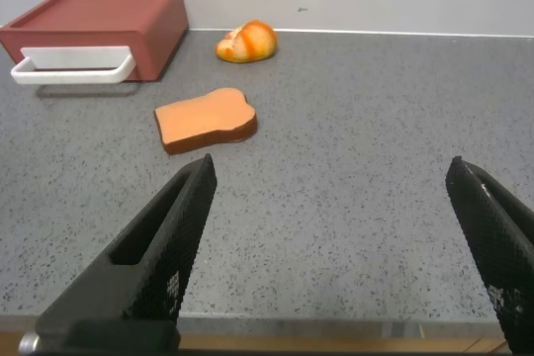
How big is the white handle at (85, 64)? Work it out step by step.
Actual size ≈ 15.8 cm
Endpoints: (14, 66), (134, 64)
Apparent size = sqrt((134 - 14)^2 + (66 - 64)^2) = 120 px
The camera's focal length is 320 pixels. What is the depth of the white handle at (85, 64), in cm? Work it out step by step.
Distance = focal length * actual size / apparent size = 320 * 15.8 / 120 = 42.1 cm
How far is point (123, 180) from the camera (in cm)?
35.5
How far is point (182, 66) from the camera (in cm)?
53.3
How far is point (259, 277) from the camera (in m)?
0.278
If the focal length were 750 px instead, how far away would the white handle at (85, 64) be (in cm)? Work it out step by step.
Distance = focal length * actual size / apparent size = 750 * 15.8 / 120 = 98.8 cm
